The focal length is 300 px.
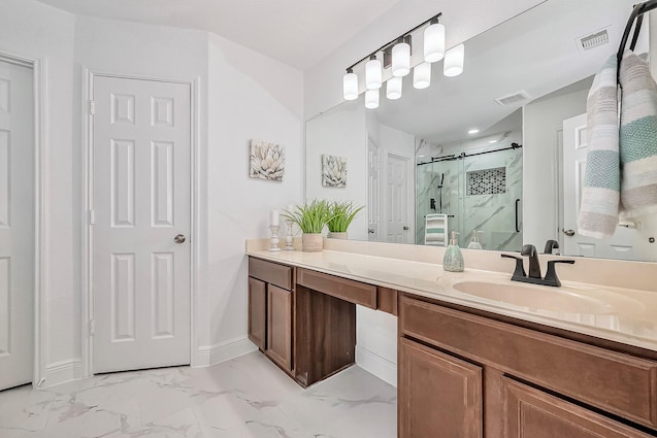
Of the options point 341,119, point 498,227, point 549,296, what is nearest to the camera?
point 549,296

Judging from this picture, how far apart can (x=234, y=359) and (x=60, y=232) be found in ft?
4.74

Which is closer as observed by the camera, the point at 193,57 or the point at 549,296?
the point at 549,296

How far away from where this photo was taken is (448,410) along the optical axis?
3.36ft

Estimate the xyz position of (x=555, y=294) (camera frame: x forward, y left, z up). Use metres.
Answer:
(1.07, -0.82, -0.27)

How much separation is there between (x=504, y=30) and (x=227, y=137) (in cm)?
185

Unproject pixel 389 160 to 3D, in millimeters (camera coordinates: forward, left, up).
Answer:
(1968, -404, 389)

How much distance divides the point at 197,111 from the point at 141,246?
1035 mm

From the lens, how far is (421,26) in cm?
172

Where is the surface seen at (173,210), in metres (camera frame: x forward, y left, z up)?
(2.13, 1.11, 0.06)

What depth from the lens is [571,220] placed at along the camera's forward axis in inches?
48.5

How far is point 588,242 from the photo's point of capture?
118cm

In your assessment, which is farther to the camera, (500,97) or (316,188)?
(316,188)

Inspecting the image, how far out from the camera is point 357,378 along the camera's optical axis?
1964 mm

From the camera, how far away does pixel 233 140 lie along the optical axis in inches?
90.7

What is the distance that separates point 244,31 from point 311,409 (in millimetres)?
2522

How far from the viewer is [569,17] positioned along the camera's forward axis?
123 centimetres

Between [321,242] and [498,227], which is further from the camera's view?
[321,242]

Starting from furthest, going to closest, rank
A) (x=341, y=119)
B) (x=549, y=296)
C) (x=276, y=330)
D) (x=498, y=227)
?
1. (x=341, y=119)
2. (x=276, y=330)
3. (x=498, y=227)
4. (x=549, y=296)

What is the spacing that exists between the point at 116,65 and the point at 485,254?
258cm

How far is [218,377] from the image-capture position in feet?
6.48

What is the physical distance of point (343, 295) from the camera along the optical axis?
145 cm

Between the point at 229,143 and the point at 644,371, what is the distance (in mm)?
2366
